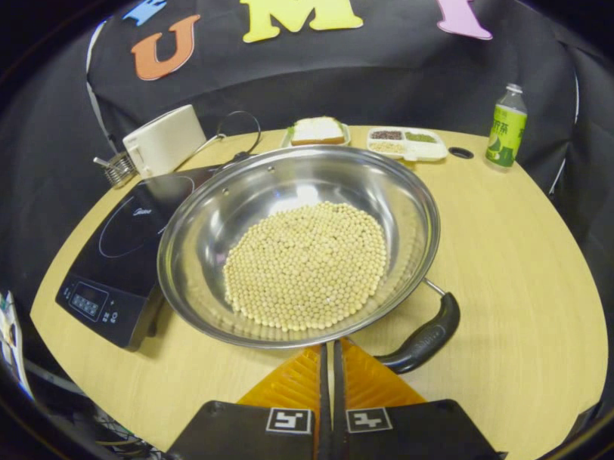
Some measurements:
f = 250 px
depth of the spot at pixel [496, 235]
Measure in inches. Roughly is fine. ~10 in
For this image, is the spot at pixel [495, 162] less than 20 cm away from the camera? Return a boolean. false
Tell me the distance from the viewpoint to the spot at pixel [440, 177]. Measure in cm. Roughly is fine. ~37 cm
